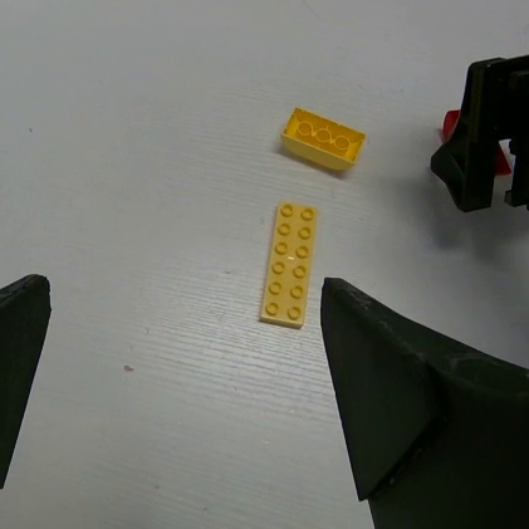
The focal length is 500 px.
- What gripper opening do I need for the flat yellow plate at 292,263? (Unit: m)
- A grasp on the flat yellow plate at 292,263 requires a jaw opening of about 0.032 metres.
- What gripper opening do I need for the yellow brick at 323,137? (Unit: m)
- A grasp on the yellow brick at 323,137 requires a jaw opening of about 0.039 metres.
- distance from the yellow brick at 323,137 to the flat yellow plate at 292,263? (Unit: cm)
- distance from the yellow brick at 323,137 to the flat yellow plate at 292,263 is roughly 11.2 centimetres
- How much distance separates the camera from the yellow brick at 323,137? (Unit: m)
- The range from the camera to the yellow brick at 323,137 is 0.409 metres.
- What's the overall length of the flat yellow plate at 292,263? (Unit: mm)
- Based on the photo, the length of the flat yellow plate at 292,263 is estimated at 97 millimetres.
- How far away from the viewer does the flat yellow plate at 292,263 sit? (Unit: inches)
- In camera coordinates, the flat yellow plate at 292,263 has a depth of 14.7 inches.
